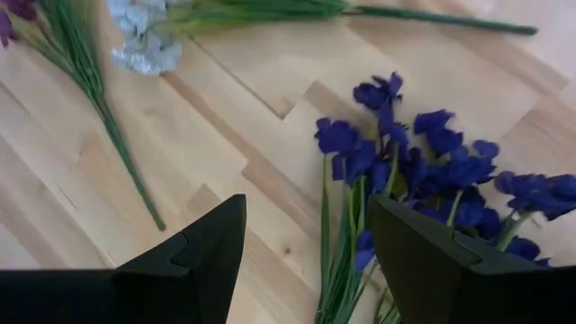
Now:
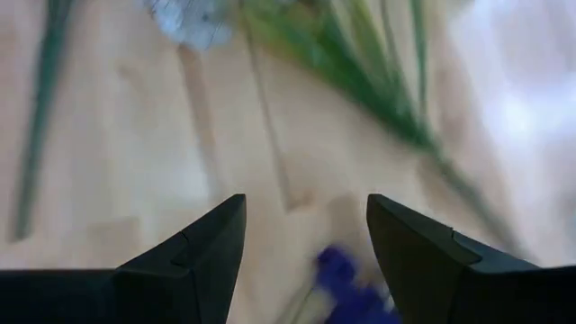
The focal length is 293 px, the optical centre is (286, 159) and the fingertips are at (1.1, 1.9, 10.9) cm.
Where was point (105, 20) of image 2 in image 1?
[117, 88]
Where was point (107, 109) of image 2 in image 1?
[154, 137]
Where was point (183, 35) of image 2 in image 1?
[158, 67]
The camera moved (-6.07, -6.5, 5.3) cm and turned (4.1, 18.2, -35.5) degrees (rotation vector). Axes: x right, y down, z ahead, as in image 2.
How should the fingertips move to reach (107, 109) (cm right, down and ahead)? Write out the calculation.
In image 1: (154, 137)
Lens distortion: small
Corrected for the turn = (154, 137) rotated by (-4.1, -18.2, 35.5) degrees = (70, 36)
Parallax in y = 36 − 109 = -73 px
Pixels from centre = 36 − 159 = -123 px
Depth = (focal length × move down − pixels from centre × move ahead) / parallax = (293 × (-6.5) − (-123) × 5.3) / (-73) = (-1904.5 − (-651.9)) / (-73) = -1252.6 / (-73) = 17.2 cm
Right of the camera ≈ -10.7 cm
Down from the camera ≈ -3.0 cm
From the fingertips = (right, down, depth) − fingertips = (-10.7, -3.0, 17.2) − (1.1, 1.9, 10.9) = (-11.8, -4.9, 6.3) cm
Between the fingers? no
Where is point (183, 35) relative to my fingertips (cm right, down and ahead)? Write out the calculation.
In image 1: (158, 67)
Lens distortion: small
Corrected for the turn = (158, 67) rotated by (-4.1, -18.2, 35.5) degrees = (129, -20)
Parallax in y = -20 − 35 = -55 px
Pixels from centre = -20 − 159 = -179 px
Depth = (focal length × move down − pixels from centre × move ahead) / parallax = (293 × (-6.5) − (-179) × 5.3) / (-55) = (-1904.5 − (-948.7)) / (-55) = -955.8 / (-55) = 17.4 cm
Right of the camera = (x − centre x) × depth / focal length = (183 − 286) × 17.4 / 293 = -6.1 cm
Down from the camera = (y − centre y) × depth / focal length = (35 − 159) × 17.4 / 293 = -7.4 cm
From the fingertips = (right, down, depth) − fingertips = (-6.1, -7.4, 17.4) − (1.1, 1.9, 10.9) = (-7.2, -9.3, 6.5) cm
Between the fingers? no
